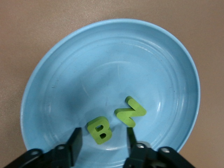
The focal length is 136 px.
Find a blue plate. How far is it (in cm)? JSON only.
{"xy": [70, 70], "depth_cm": 13.8}
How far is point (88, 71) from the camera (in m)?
0.145
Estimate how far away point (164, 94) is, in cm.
17.4
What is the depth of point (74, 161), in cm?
12.5
